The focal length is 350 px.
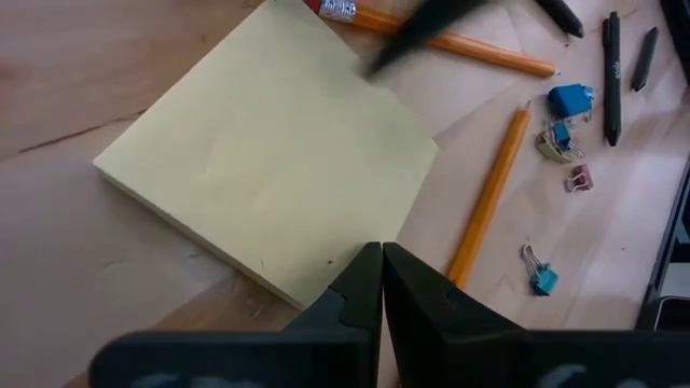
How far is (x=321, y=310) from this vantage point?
6.4 centimetres

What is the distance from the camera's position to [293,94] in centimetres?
11.4

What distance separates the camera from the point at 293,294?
4.04 inches

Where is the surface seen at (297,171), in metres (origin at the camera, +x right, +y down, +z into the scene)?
(-0.016, -0.008, 0.113)

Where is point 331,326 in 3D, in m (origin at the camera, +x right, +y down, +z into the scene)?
(-0.003, 0.022, 0.059)

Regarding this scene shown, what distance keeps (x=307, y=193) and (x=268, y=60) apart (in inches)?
1.71

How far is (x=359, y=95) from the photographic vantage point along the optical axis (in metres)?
0.126

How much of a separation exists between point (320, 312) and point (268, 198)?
0.168 ft

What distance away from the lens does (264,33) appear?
0.357ft

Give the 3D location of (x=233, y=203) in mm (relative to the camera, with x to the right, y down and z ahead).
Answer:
(-33, 2, 101)

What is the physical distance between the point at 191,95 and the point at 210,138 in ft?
0.042

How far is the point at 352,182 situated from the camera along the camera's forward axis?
0.121 metres

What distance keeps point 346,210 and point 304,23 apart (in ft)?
0.211

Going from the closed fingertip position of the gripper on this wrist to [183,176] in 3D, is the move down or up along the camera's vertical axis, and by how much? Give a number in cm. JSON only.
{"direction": "up", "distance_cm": 2.5}

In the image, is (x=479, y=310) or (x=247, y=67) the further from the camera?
(x=247, y=67)

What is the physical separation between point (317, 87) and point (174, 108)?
4.6 centimetres

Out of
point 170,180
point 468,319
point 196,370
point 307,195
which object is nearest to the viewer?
point 196,370

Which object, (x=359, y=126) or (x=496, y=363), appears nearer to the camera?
(x=496, y=363)

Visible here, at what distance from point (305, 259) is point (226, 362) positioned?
0.072 metres

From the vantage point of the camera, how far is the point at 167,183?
0.092m

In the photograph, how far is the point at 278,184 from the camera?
0.358ft

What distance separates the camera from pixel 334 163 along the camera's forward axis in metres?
0.119

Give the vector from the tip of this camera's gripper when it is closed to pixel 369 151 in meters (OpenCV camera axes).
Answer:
(-0.003, -0.035, 0.016)

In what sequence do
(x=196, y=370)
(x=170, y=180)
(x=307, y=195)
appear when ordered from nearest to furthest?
(x=196, y=370)
(x=170, y=180)
(x=307, y=195)

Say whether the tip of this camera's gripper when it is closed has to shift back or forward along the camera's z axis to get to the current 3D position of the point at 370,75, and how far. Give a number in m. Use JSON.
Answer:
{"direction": "forward", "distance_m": 0.019}

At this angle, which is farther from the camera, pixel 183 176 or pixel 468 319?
pixel 183 176

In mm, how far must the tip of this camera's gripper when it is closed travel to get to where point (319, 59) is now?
70
